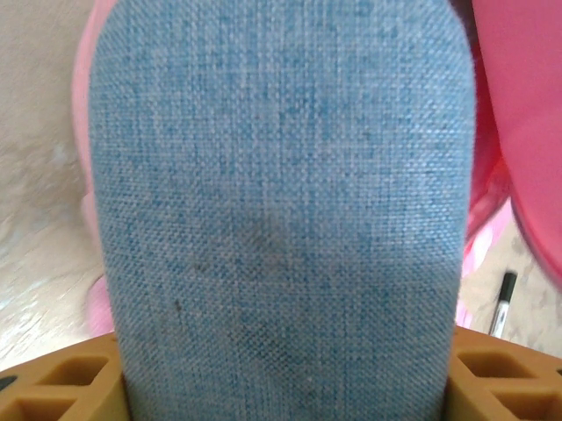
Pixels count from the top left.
How far into the scene is the surface at <192, 367>, counting from the camera? [m]
Answer:
About 0.062 m
In three-dimensional space, how far apart are the surface at <77, 145> and the pencil case at <281, 202>? [m]
Answer:
About 0.171 m
From the surface at <152, 229>, how far is the surface at <226, 340>? [m]
Answer:
About 0.024 m
How far back from the lens is the pencil case at <281, 202>? [m]
Answer:
About 0.057 m
What's the straight distance from the surface at <148, 137> over to the surface at <176, 292>? [m]
Answer:
About 0.027 m
i need the depth for the surface at <116, 306>
[m]
Answer:
About 0.066 m
Distance to the surface at <77, 145> exceeds distance to the surface at <152, 229> by how much? [m]
Answer:
About 0.124 m
